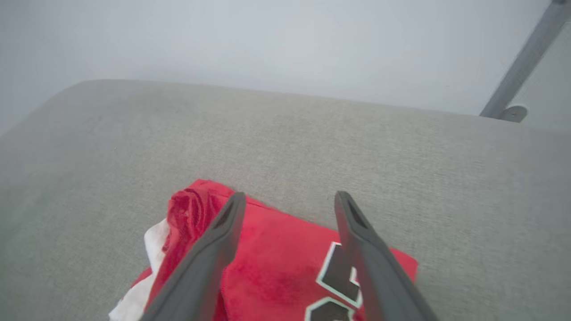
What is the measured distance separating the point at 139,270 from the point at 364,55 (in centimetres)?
50.9

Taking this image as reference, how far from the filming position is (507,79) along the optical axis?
1.318 ft

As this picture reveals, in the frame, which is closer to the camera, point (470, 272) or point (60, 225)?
point (470, 272)

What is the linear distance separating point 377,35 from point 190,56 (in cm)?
47.2

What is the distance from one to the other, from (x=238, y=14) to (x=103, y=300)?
0.53 m

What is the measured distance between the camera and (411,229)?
0.21 m

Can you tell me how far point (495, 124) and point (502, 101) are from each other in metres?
0.23

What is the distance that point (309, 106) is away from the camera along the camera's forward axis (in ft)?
1.16

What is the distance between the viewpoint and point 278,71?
21.38 inches

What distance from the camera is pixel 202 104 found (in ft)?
1.28

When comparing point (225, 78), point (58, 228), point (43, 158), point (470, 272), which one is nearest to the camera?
point (470, 272)

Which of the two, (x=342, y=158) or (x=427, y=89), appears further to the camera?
(x=427, y=89)

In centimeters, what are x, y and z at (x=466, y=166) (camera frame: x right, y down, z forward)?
(21.0, 0.9, 24.7)

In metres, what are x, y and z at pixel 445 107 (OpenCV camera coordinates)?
(0.359, -0.116, 0.478)

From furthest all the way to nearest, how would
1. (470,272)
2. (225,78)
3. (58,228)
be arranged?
(225,78) → (58,228) → (470,272)

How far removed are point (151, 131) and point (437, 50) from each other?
1.745ft

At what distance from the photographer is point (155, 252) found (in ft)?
0.58

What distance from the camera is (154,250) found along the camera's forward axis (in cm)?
17.9

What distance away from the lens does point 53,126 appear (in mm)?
432

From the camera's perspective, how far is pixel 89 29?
2.046 ft

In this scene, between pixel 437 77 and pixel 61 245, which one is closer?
pixel 61 245

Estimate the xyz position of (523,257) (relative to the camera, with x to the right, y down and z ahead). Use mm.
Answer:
(210, 86, 180)

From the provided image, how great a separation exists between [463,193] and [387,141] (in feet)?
0.32
